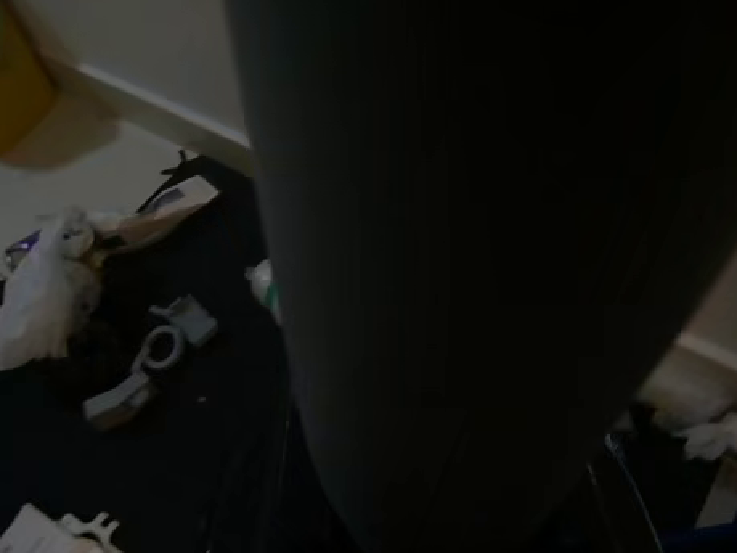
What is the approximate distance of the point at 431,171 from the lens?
43 mm

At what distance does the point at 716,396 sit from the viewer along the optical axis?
0.72m

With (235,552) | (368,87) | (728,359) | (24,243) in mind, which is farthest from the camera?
(24,243)

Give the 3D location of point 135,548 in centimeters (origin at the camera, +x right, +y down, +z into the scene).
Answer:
(-27.3, 31.9, 75.5)

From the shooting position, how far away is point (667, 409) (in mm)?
731

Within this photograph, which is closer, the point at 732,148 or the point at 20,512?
the point at 732,148

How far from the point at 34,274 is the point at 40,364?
0.12 metres

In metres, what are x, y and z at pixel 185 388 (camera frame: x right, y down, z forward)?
(-0.239, 0.146, 0.847)

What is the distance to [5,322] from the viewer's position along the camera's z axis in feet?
2.69

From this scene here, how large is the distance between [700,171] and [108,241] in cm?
97.8

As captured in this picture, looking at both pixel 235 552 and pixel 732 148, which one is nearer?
pixel 732 148

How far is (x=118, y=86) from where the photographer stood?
1.02 m

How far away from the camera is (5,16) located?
101.6 cm

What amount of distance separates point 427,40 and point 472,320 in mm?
21

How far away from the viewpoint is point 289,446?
0.07 meters

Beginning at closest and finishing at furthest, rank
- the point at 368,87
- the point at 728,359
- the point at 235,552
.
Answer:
1. the point at 368,87
2. the point at 235,552
3. the point at 728,359

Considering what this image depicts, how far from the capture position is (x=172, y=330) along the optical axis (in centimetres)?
87.5

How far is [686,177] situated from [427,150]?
17 millimetres

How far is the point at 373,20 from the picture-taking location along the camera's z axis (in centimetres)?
3.9

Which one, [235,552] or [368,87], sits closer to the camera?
[368,87]

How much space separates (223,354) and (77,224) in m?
0.28

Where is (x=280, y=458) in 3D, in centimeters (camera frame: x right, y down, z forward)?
(-1.0, 2.0, 7.0)
